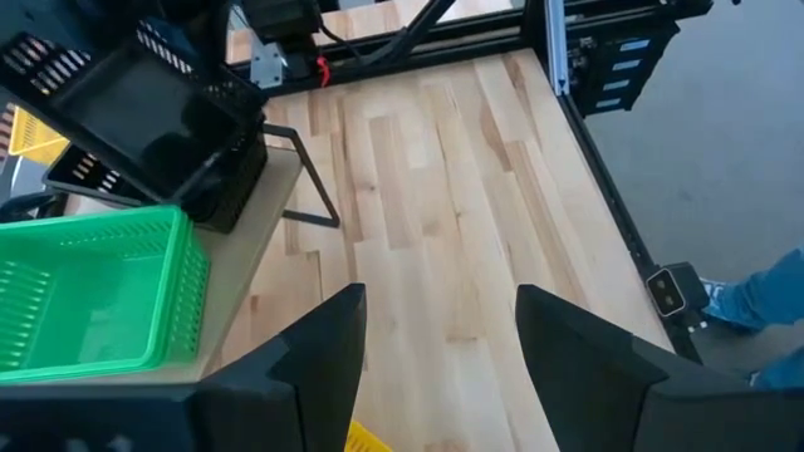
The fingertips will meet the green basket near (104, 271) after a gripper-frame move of 26.4 centimetres to the left, 9.3 centimetres down and 20.9 centimetres forward.
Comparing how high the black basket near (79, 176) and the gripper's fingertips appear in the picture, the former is higher.
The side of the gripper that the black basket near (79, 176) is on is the left.
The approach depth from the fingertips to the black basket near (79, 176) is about 22.9 centimetres.
